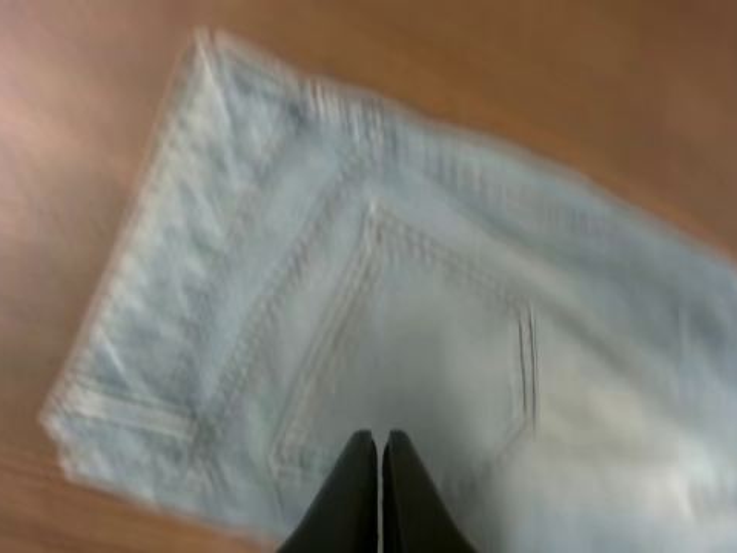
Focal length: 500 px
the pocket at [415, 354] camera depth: 27.8 cm
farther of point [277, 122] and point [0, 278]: point [277, 122]
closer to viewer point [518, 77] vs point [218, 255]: point [218, 255]
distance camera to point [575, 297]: 31.6 cm
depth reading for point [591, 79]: 32.0 cm
